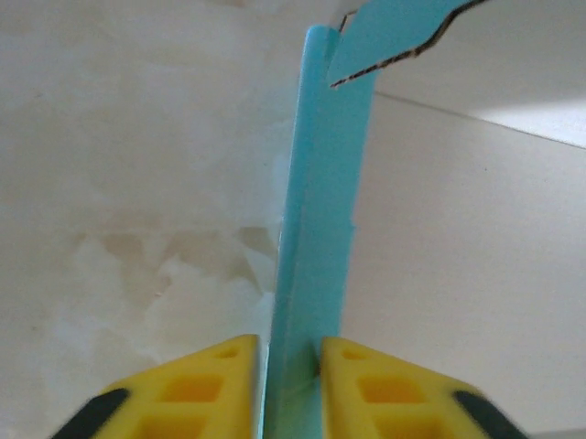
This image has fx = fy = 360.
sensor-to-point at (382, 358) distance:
7.6 cm
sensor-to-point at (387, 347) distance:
12.2 cm
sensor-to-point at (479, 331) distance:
13.4 cm
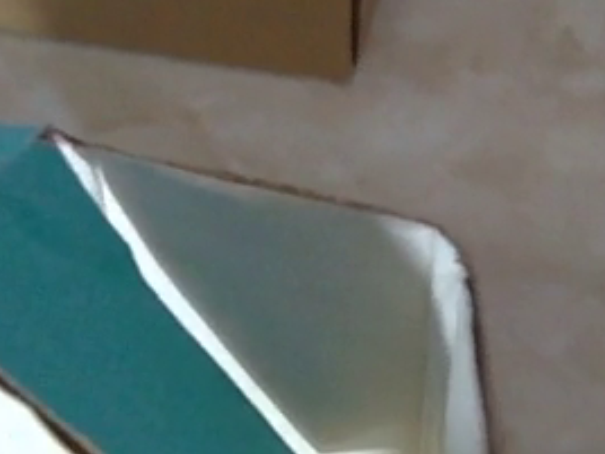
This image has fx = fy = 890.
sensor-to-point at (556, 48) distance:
28.3 cm
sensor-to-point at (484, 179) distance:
24.8 cm
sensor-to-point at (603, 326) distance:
21.5 cm
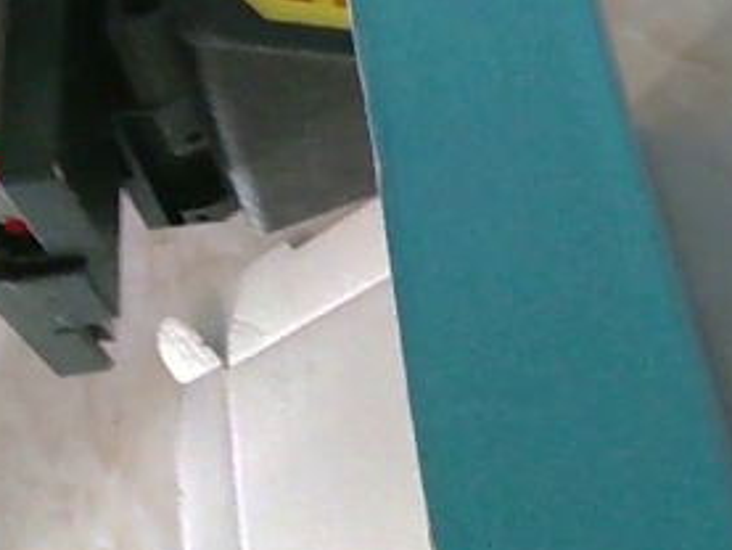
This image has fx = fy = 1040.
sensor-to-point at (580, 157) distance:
9.8 cm
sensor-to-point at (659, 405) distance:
8.7 cm
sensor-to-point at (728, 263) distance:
22.1 cm
